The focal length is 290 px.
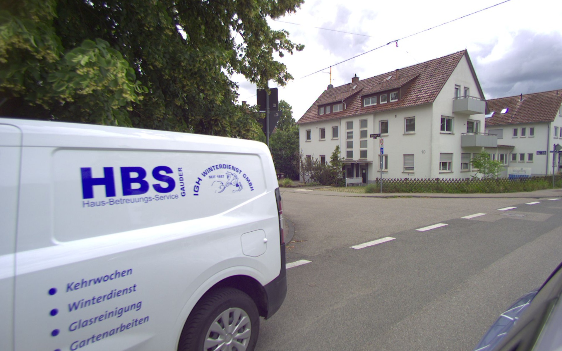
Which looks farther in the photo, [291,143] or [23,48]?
[291,143]

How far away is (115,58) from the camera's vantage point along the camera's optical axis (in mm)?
2139

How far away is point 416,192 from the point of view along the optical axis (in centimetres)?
1756

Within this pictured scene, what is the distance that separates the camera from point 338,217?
9.95 m

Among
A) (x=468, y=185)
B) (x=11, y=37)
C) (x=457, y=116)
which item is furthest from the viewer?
(x=457, y=116)

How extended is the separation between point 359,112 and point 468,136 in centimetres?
939

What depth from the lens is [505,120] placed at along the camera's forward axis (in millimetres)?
38244

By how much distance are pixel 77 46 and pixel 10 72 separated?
771 millimetres

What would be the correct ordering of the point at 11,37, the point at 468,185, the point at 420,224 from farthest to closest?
the point at 468,185
the point at 420,224
the point at 11,37

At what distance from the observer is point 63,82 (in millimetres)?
2332

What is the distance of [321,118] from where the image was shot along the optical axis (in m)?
32.6

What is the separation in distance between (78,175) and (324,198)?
15.2 m

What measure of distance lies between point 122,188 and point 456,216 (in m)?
10.6

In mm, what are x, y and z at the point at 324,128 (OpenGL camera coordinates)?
(5621, 4954, -34455)

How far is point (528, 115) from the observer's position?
1444 inches

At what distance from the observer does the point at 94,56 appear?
80.0 inches

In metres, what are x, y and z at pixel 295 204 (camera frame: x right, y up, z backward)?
(0.91, -1.50, -14.21)

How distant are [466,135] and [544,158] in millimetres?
19542

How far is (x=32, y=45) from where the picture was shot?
2189mm

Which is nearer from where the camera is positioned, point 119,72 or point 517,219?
point 119,72

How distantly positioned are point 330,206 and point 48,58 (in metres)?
11.7

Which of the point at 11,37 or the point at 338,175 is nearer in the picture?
the point at 11,37

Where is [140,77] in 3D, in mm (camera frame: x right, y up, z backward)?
(-1232, 817, -2618)
